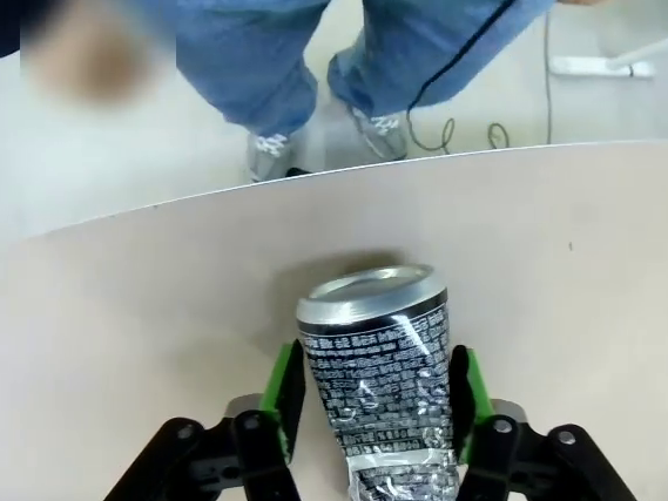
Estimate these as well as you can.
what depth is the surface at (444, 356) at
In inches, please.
5

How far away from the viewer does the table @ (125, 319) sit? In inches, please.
6

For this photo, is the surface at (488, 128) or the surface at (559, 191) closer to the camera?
surface at (559, 191)

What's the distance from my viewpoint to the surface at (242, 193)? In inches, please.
6

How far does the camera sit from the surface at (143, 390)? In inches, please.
6

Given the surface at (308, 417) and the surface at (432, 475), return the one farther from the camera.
surface at (308, 417)

